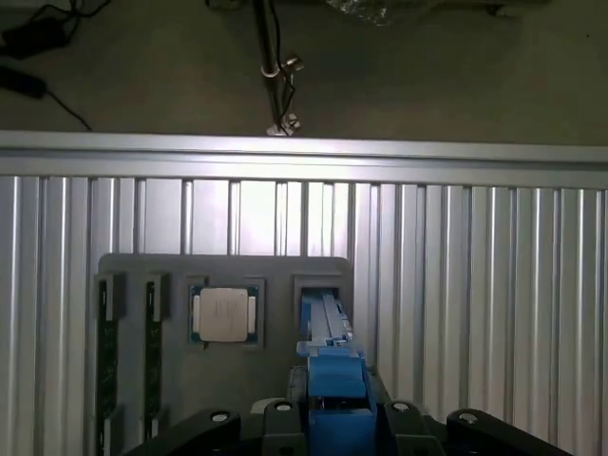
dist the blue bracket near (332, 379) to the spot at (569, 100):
143 centimetres
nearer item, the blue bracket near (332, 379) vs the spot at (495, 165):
the blue bracket near (332, 379)
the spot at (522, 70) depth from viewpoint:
118 centimetres
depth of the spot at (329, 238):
32 centimetres
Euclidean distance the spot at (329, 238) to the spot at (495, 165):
16 centimetres
